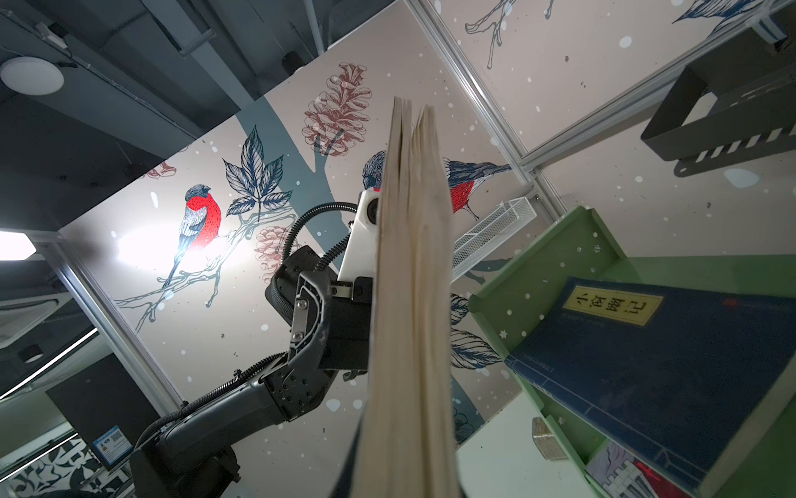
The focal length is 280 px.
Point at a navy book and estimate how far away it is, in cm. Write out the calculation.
Pixel: (670, 365)
Edges: (608, 436), (709, 292)
Size in pixels = √((709 - 608)² + (436 - 292)²) = 176 px
Real size ≈ 12.8 cm
Depth = focal length · real size / size in pixels = 280 · 12.8 / 176 = 20.4 cm
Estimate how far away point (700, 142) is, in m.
0.278
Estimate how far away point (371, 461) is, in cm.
6.5
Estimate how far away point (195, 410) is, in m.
0.364
